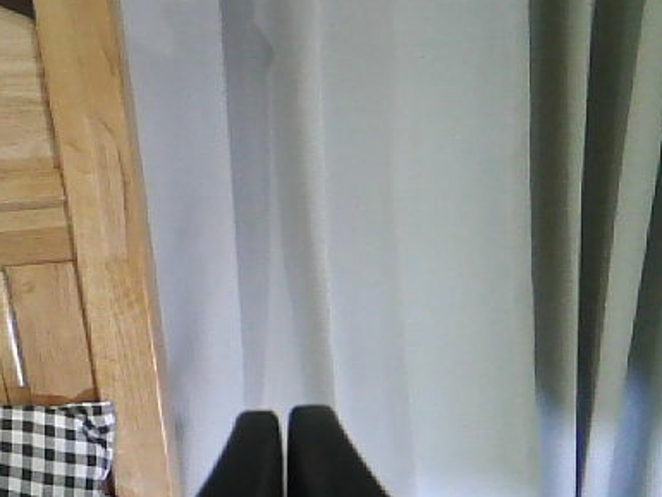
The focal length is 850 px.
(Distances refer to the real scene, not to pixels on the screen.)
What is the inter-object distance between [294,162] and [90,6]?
244 millimetres

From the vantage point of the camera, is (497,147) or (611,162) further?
(611,162)

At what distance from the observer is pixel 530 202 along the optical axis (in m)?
0.975

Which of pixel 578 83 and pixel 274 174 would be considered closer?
pixel 274 174

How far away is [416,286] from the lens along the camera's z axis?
0.904m

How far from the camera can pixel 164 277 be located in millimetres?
888

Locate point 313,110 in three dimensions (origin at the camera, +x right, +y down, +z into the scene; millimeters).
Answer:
(-16, -128, 792)

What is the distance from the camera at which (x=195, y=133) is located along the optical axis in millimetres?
861

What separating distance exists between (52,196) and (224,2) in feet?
0.831

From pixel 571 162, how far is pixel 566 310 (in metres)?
0.180

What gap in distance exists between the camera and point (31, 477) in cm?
75.9

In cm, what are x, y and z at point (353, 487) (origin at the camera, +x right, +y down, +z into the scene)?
(0.2, 2.6, 9.4)

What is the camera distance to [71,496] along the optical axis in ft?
2.528

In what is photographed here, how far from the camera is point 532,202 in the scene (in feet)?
3.200

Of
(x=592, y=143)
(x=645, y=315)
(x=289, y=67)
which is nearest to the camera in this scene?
(x=289, y=67)

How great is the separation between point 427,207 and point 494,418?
0.253 m

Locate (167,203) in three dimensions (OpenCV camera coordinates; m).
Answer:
(-0.168, -0.046, 0.874)

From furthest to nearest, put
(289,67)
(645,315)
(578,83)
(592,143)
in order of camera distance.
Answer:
(645,315), (592,143), (578,83), (289,67)

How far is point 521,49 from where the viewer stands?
0.850 metres

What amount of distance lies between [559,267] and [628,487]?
384mm

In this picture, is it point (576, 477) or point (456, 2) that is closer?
point (456, 2)

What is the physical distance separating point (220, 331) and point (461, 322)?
0.258m

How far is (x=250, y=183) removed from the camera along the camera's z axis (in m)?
0.882
